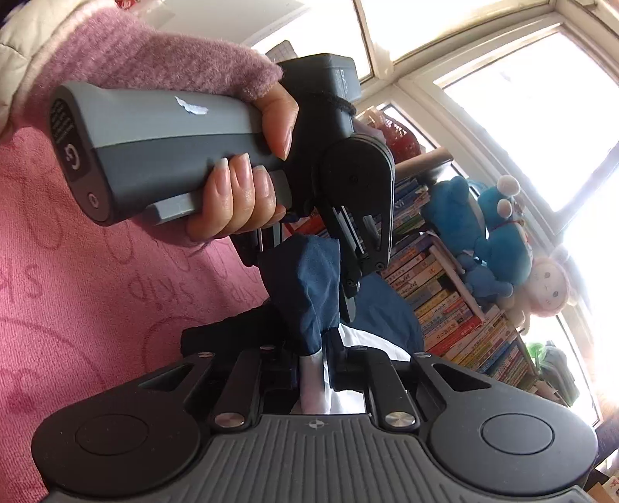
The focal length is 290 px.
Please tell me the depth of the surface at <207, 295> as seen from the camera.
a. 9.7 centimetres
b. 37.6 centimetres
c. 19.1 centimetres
c.
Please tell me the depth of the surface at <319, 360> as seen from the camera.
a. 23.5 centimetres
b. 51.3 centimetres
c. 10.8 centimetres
c.
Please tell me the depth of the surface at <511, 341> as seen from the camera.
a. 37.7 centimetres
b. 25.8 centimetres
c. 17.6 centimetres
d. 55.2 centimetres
d.
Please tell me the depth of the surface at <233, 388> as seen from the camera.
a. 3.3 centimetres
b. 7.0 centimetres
b.
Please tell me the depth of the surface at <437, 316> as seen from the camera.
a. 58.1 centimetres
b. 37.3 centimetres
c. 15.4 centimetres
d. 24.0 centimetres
a.
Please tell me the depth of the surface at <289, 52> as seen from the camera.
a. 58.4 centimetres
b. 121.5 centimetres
a.
